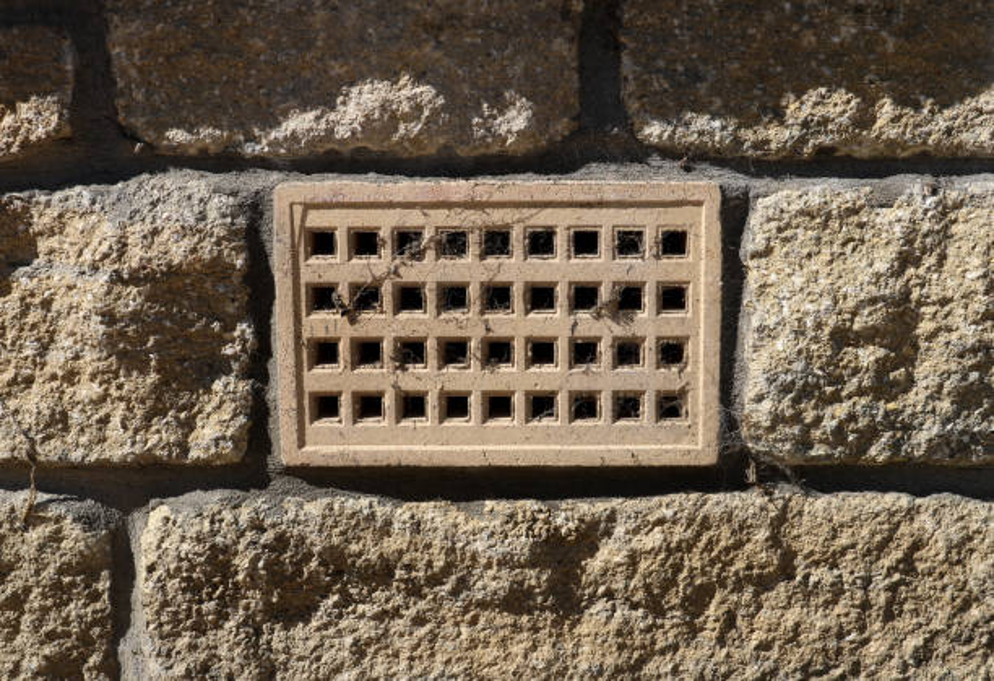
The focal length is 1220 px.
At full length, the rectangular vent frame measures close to 0.216 metres.
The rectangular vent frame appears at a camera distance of 0.594 metres.
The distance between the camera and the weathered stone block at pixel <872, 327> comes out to 0.584 metres.
